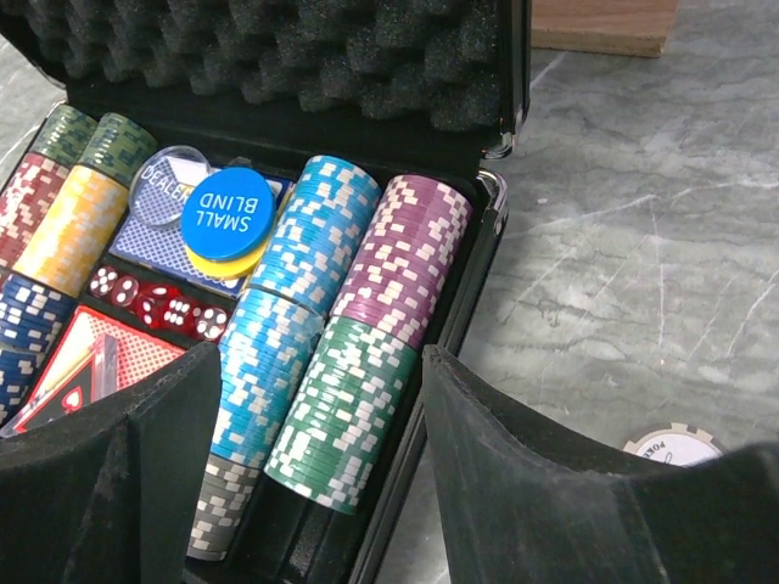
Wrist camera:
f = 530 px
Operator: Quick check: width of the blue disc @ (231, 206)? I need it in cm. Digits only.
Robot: 4.9
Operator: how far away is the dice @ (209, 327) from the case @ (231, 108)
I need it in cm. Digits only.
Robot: 11.7
